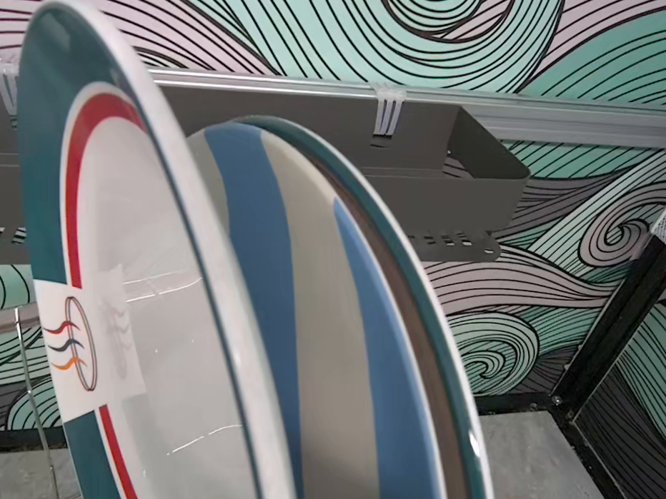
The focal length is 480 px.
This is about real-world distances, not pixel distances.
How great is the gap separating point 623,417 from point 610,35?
1.521ft

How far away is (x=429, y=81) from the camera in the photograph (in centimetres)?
43.0

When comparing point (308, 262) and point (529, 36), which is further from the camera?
point (529, 36)

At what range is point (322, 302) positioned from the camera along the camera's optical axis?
11.6cm

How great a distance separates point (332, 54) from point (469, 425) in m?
0.354

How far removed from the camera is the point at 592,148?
1.673 feet

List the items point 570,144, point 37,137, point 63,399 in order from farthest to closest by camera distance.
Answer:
point 570,144, point 63,399, point 37,137

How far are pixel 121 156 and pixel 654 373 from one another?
0.688 metres

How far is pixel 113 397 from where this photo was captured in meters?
0.182

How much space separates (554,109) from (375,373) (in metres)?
0.410

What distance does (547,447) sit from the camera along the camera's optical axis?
0.642 meters

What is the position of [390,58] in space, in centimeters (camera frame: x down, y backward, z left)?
(-14.9, -41.1, -4.6)

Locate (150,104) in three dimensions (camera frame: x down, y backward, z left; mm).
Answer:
(-21, -73, 28)

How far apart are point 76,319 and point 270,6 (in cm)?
27.3

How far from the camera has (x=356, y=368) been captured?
0.346 ft

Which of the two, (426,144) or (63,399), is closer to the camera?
(63,399)

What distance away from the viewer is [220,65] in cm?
38.0

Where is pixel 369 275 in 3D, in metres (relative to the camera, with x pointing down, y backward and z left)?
(0.005, -0.101, -0.007)

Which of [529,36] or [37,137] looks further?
[529,36]

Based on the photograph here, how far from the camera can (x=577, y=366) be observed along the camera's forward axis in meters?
0.710

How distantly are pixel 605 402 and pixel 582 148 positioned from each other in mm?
367

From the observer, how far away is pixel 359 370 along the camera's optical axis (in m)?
0.105

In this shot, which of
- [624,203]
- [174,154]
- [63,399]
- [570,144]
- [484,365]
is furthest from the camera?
[484,365]
